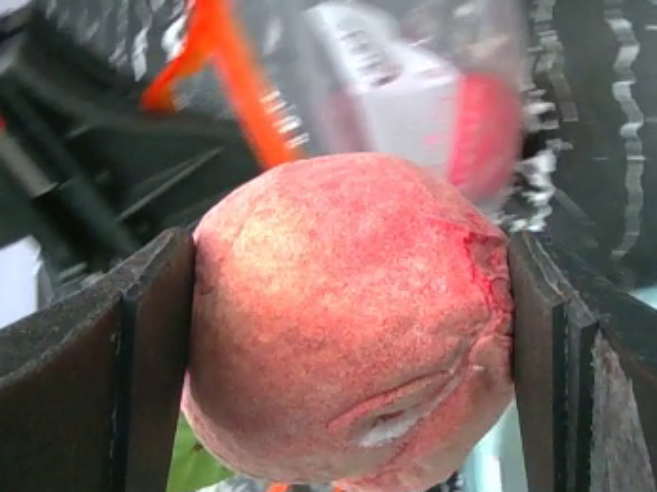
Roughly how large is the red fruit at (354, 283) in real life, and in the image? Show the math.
Physical size ~ 6.3 cm
Edge pixels: (340, 489), (364, 154)
Size in pixels = sqrt((364 - 340)**2 + (489 - 154)**2) = 336 px
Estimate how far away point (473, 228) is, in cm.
14.1
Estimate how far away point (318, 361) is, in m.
0.125
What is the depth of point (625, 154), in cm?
41.5
